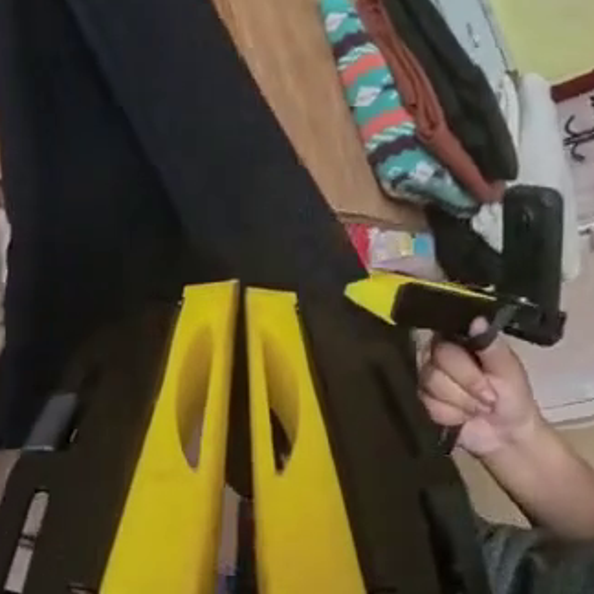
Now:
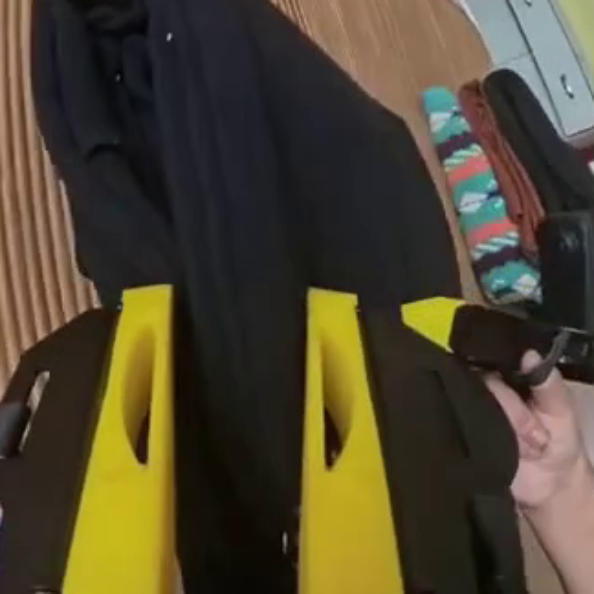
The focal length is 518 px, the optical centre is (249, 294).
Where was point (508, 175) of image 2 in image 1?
[403, 70]
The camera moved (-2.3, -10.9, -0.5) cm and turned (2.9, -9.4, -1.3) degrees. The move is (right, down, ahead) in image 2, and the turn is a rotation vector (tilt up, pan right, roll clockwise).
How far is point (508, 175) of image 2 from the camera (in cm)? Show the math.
Match in image 1: (403, 70)
Lens distortion: too large to triangulate
Depth by eye ≈ 63.8 cm
